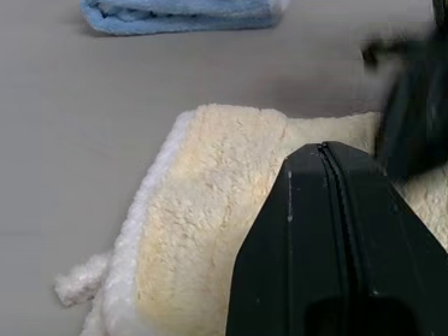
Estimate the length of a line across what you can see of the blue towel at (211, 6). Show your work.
True size ~ 14.9 cm
Edge pixels: (83, 13), (287, 3)
Size in the image = sqrt((287 - 83)**2 + (13 - 3)**2) = 204 px
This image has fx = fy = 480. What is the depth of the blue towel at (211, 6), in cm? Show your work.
Depth = focal length * true size / size in the image = 480 * 14.9 / 204 = 35.1 cm
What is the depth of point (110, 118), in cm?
25.6
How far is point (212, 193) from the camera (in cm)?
17.4
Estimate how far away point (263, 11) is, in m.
0.344
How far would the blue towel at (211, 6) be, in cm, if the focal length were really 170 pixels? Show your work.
Depth = focal length * true size / size in the image = 170 * 14.9 / 204 = 12.4 cm
